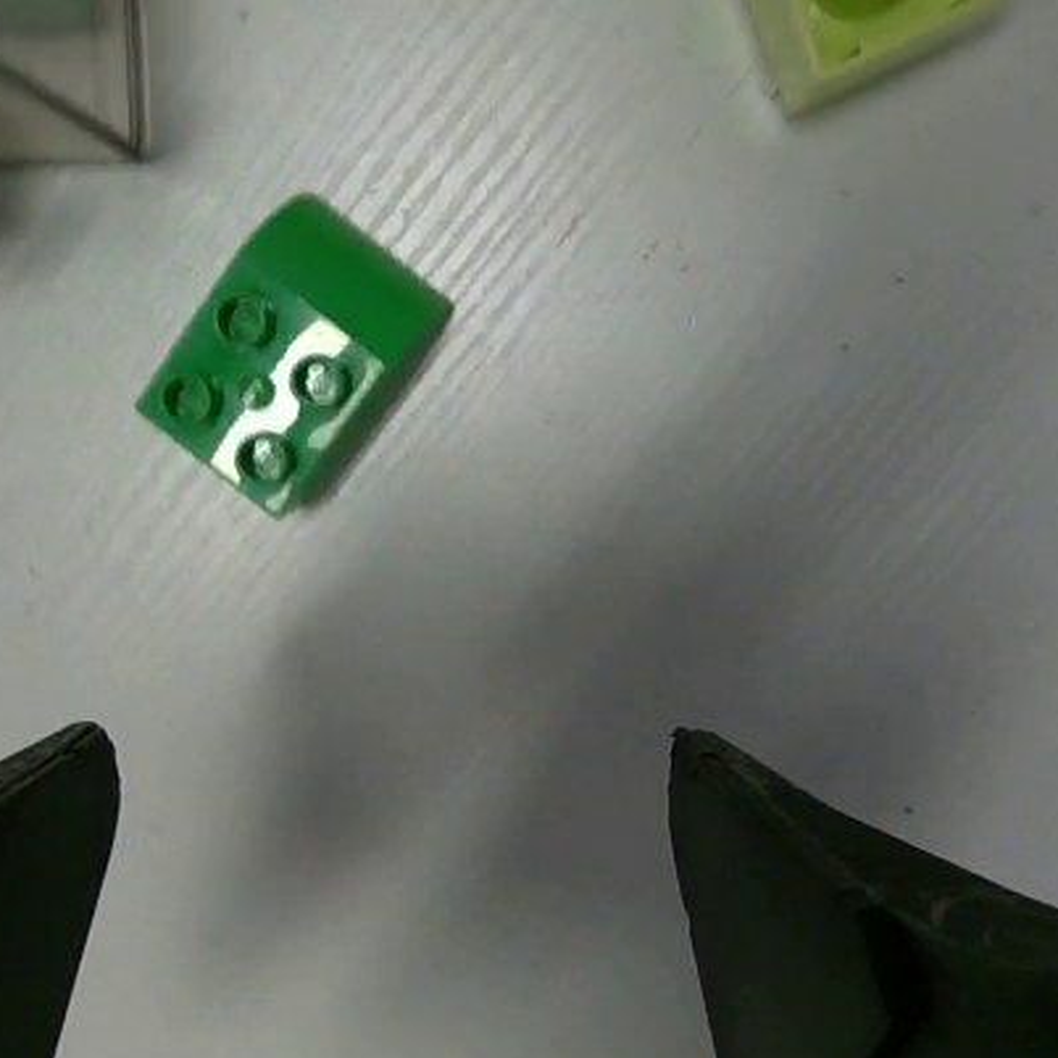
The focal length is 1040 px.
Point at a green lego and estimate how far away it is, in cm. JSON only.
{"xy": [314, 330], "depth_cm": 17.1}
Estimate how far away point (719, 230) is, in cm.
17.8
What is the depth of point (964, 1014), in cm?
6.7
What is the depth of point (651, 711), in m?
0.198
